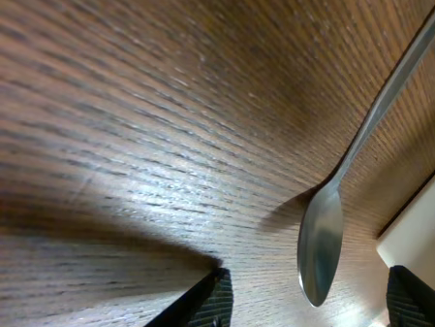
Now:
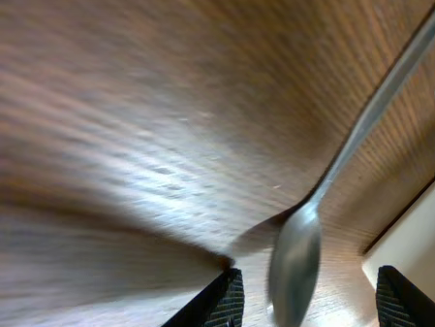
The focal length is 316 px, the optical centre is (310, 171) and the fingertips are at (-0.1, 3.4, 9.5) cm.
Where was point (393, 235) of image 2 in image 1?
[405, 218]
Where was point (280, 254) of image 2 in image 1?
[308, 229]
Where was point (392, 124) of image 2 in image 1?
[405, 106]
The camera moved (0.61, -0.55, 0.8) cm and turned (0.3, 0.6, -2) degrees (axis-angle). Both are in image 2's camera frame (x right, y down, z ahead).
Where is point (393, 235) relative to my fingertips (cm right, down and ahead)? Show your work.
In image 1: (405, 218)
Lens distortion: small
Corrected for the turn = (405, 218) rotated by (-0.3, -0.6, 2) degrees = (400, 223)
Parallax in y = 223 - 235 = -12 px
Pixels from centre = 223 - 171 = 52 px
Depth = (focal length * move down - pixels from centre * move ahead) / parallax = (316 * (-0.55) - 52 * 0.8) / (-12) = (-173.8 - 41.6) / (-12) = -215.4 / (-12) = 17.9 cm
Right of the camera = (x - centre x) * depth / focal length = (393 - 310) * 17.9 / 316 = 4.7 cm
Down from the camera = (y - centre y) * depth / focal length = (235 - 171) * 17.9 / 316 = 3.6 cm
Offset = (right, down, depth) - fingertips = (4.7, 3.6, 17.9) - (-0.1, 3.4, 9.5) = (4.8, 0.2, 8.4) cm
Is that point where the fingertips would close? no
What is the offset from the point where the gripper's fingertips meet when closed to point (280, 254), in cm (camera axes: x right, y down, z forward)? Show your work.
In image 1: (308, 229)
Lens distortion: small
Corrected for the turn = (308, 229) rotated by (-0.3, -0.6, 2) degrees = (303, 231)
Parallax in x = 303 - 280 = 23 px
Pixels from centre = 303 - 310 = -7 px
Depth = (focal length * move right - pixels from centre * move ahead) / parallax = (316 * 0.61 - (-7) * 0.8) / 23 = (192.76 - (-5.6)) / 23 = 198.36 / 23 = 8.6 cm
Right of the camera = (x - centre x) * depth / focal length = (280 - 310) * 8.6 / 316 = -0.8 cm
Down from the camera = (y - centre y) * depth / focal length = (254 - 171) * 8.6 / 316 = 2.3 cm
Offset = (right, down, depth) - fingertips = (-0.8, 2.3, 8.6) - (-0.1, 3.4, 9.5) = (-0.7, -1.1, -0.9) cm
Is that point where the fingertips would close? maybe
